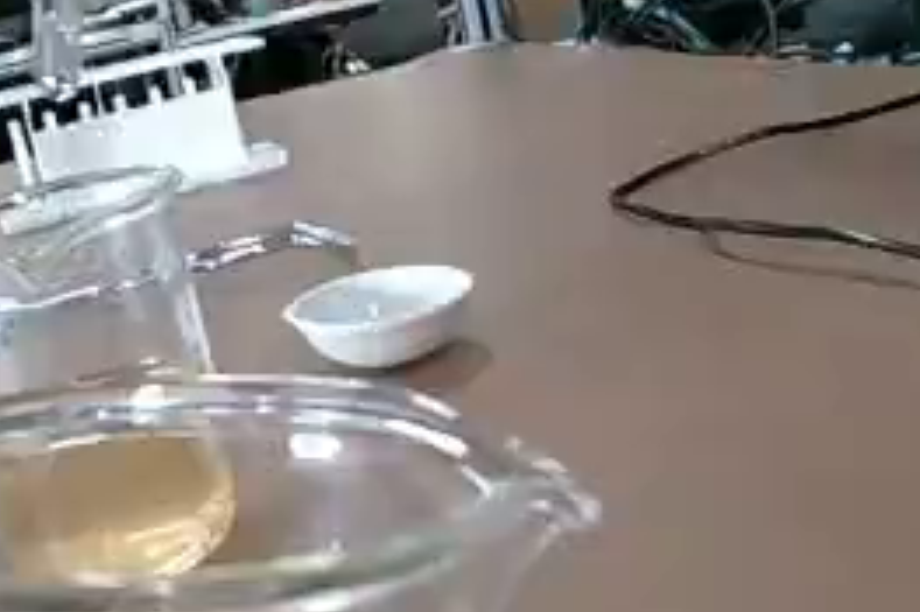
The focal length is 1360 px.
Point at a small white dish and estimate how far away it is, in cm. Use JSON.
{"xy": [376, 319], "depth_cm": 47.3}
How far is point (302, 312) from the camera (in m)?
0.501
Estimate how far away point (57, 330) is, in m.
0.349
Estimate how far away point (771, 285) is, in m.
0.489
